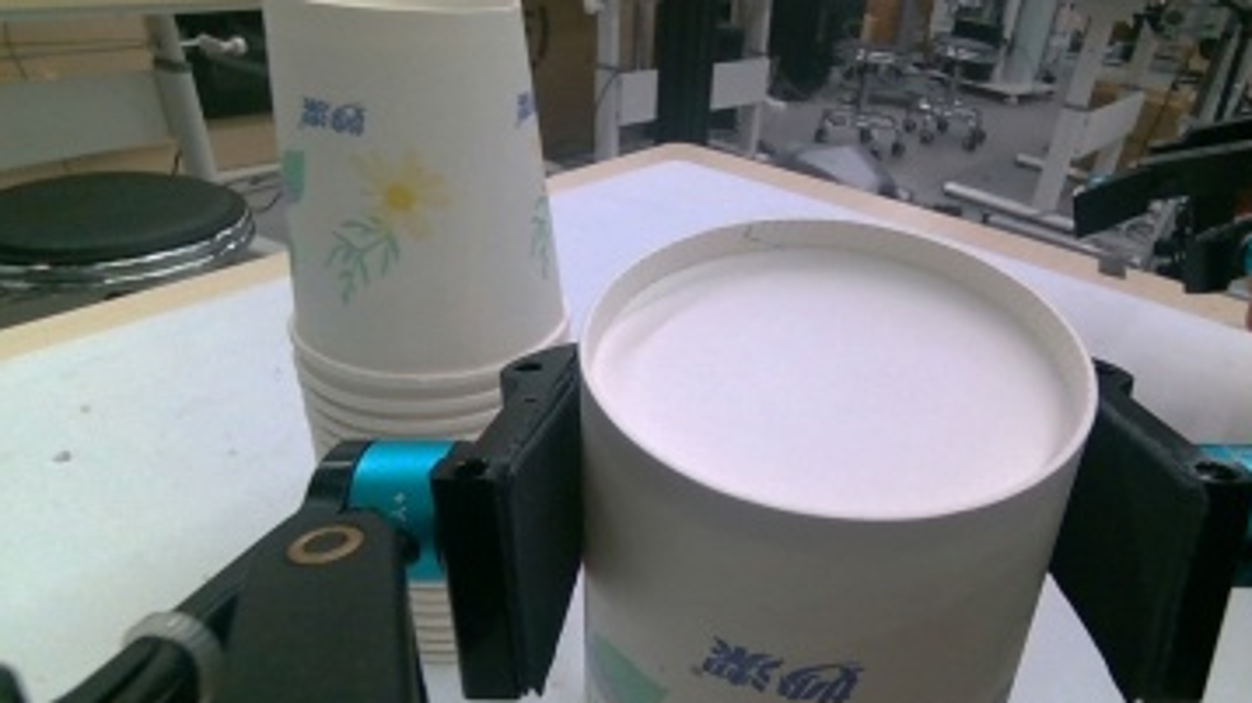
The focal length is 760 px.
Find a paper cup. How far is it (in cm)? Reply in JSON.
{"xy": [837, 382], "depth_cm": 9.0}
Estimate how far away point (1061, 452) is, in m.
0.08
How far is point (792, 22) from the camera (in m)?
3.88
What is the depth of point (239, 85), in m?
2.27
